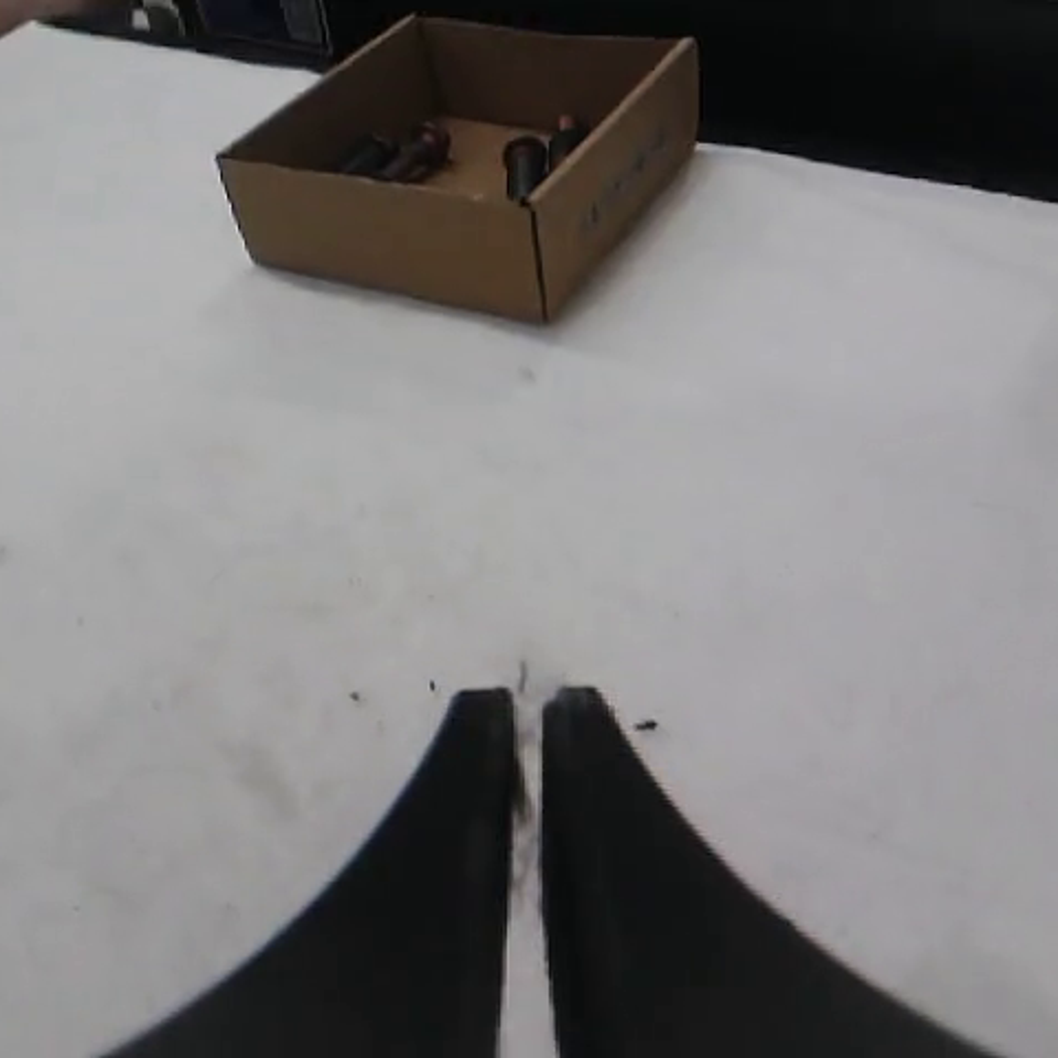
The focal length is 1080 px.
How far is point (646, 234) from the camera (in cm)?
44.6
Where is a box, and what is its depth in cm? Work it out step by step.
Location: (393, 232)
Endpoints: (228, 149), (670, 185)
Apparent size = √((670 − 228)² + (185 − 149)²) = 443 px
Real size ≈ 18.3 cm
Depth = focal length × real size / apparent size = 1080 × 18.3 / 443 = 44.6 cm
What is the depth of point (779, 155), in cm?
48.3
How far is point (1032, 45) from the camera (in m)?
0.455
